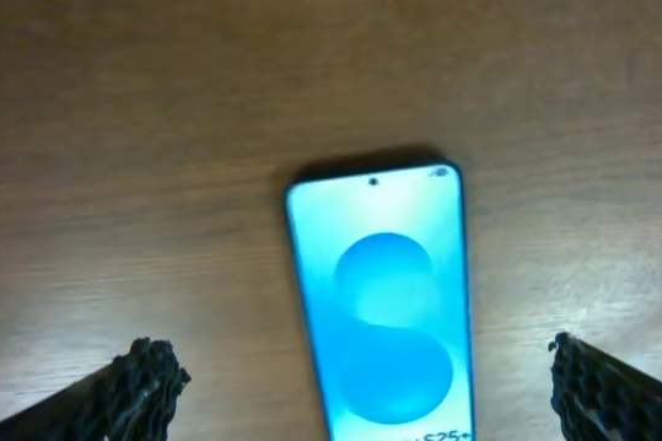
**Question:** Is the phone at x=377, y=219 less than 4 cm away from the gripper tips or not?
**Answer:** no

